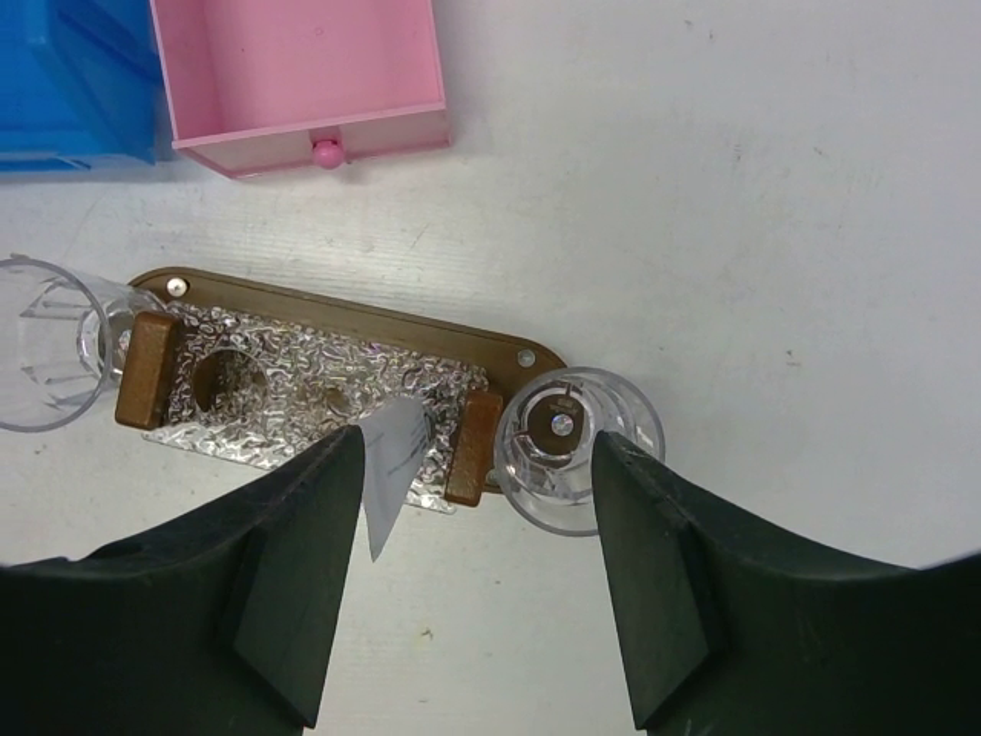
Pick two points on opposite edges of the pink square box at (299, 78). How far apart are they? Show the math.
Real span: about 16.1 cm
Edge pixels: (167, 91), (438, 65)
Span in the image = sqrt((438 - 167)^2 + (91 - 65)^2) = 272 px
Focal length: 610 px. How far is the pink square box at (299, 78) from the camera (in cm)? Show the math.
Depth = focal length * real span / span in the image = 610 * 16.1 / 272 = 36.1 cm
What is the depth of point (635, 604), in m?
0.109
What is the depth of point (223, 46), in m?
0.382
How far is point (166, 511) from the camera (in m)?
0.409
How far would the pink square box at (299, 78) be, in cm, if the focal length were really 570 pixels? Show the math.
Depth = focal length * real span / span in the image = 570 * 16.1 / 272 = 33.7 cm
